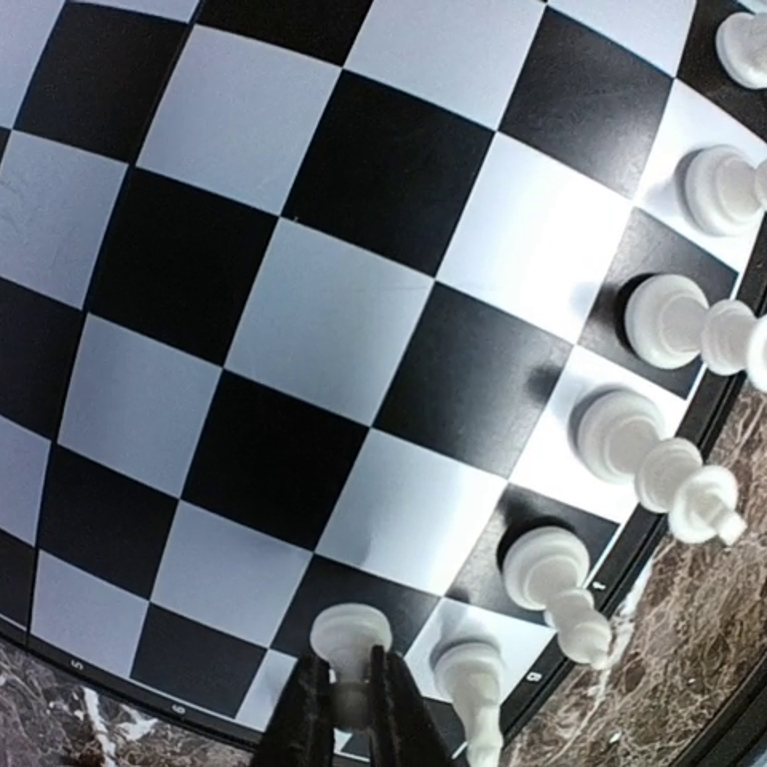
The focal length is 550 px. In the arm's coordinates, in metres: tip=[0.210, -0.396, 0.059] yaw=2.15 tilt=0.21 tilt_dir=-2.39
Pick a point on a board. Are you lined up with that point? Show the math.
Board: at (256, 320)
Spot straight below the gripper: (350, 676)
Gap right in the image ≈ -0.017 m
Gap up in the image ≈ 0.063 m
Image right, in the arm's axes = (cos(yaw), sin(yaw)) = (cos(2.15), sin(2.15)) = (-0.547, 0.837)
Image up, in the arm's axes = (-sin(yaw), cos(yaw)) = (-0.837, -0.547)
Move = gap right × image right + gap up × image up = -0.017 × (-0.547, 0.837) + 0.063 × (-0.837, -0.547) = (-0.043, -0.049) m
New position = tip + move = (0.210, -0.396) + (-0.043, -0.049) = (0.167, -0.445) m
Distance to move = √((-0.043)² + (-0.049)²) = 0.065 m
Lined up (within 0.02 m)? 0.065 ≥ 0.02, so no
